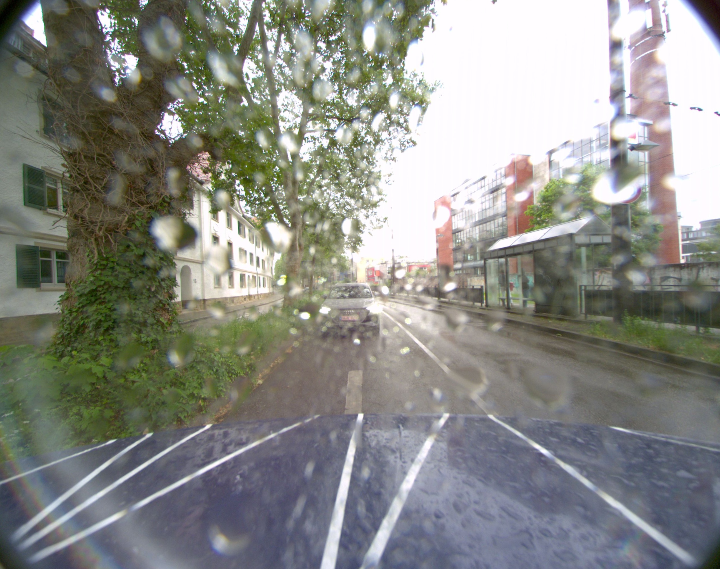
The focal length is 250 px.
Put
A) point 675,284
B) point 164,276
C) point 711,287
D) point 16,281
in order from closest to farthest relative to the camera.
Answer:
1. point 164,276
2. point 16,281
3. point 711,287
4. point 675,284

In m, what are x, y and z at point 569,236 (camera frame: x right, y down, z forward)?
(6.55, -1.61, 7.95)

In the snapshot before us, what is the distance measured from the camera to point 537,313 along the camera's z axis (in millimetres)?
8990

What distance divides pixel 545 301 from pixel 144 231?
10597 millimetres

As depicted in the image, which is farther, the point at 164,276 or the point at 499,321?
the point at 499,321

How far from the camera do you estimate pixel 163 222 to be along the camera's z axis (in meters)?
3.44

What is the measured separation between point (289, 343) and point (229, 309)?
16273mm

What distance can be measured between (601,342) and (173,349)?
849 cm

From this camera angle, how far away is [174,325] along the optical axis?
336 centimetres

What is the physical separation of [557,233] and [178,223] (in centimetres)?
1063

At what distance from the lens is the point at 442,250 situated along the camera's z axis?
162 feet

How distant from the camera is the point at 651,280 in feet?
42.2

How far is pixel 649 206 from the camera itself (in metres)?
26.9

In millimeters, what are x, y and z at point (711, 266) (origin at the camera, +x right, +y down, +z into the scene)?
(15038, -906, 10850)

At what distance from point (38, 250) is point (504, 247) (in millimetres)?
18233

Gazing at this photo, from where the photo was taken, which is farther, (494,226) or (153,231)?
(494,226)

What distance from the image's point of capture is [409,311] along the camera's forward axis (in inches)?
572

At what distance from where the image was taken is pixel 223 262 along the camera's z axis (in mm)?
23682

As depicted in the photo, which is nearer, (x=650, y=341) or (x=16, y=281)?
(x=650, y=341)

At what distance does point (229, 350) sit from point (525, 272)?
36.4 feet

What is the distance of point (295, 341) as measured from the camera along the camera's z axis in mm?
7230

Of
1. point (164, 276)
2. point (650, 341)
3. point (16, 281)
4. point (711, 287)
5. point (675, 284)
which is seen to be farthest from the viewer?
point (675, 284)

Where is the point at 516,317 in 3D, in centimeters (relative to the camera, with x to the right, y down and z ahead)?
(591, 115, 963)
